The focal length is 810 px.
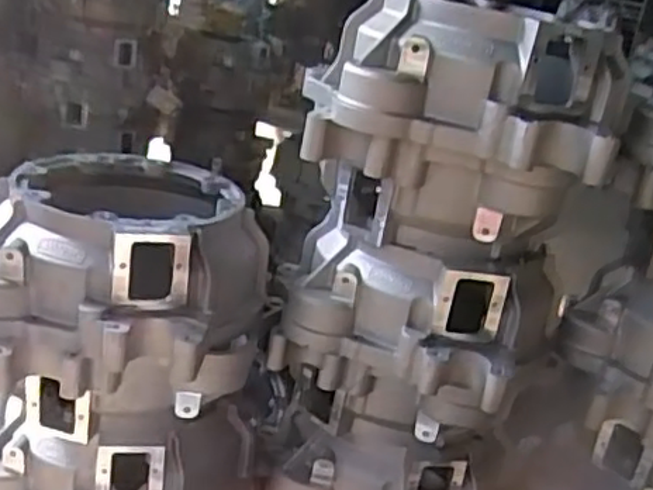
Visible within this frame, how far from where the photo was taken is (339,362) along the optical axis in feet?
2.904

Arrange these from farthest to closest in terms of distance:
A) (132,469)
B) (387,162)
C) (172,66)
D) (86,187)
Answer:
1. (172,66)
2. (86,187)
3. (132,469)
4. (387,162)

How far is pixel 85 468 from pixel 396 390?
35.8 cm

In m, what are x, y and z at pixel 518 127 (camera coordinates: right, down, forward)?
(0.172, -0.105, 0.727)

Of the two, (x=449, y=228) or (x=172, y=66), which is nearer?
(x=449, y=228)

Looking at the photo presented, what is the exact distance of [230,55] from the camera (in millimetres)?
2494

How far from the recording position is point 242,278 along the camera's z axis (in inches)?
35.16

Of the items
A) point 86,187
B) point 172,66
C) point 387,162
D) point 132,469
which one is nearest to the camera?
point 387,162

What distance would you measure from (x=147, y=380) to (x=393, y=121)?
369 mm

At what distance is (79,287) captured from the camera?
788 millimetres

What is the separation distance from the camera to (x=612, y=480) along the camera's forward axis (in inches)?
39.53

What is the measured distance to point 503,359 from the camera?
0.844m

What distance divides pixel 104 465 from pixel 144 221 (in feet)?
0.934

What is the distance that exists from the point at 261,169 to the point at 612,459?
78.08 inches

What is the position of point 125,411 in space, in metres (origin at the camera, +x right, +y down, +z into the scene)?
(-0.218, 0.181, 0.875)

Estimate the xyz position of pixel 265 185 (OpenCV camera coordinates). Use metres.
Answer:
(-0.210, -0.204, 2.820)

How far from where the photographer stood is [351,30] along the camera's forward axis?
84.7 centimetres

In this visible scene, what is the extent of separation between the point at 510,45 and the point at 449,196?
15.4 cm

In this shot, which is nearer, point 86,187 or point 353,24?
point 353,24

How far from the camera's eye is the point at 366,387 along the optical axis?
919 mm

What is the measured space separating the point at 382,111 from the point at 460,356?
26.7 centimetres

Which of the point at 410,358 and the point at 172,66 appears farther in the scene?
the point at 172,66

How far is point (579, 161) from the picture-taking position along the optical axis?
0.772 m
